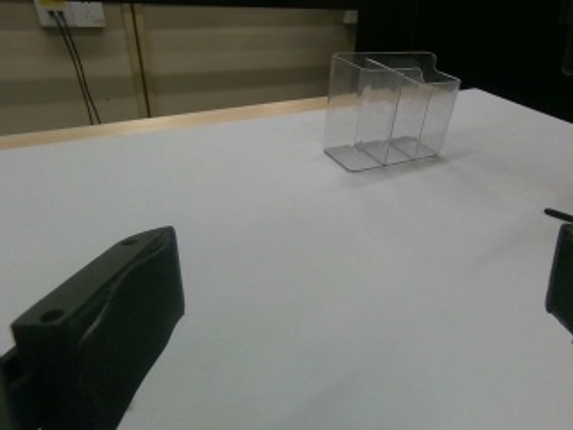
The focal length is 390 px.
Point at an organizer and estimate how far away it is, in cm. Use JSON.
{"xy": [389, 111], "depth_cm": 36.8}
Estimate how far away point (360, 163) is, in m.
0.387
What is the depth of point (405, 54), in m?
0.413
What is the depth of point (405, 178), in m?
0.389
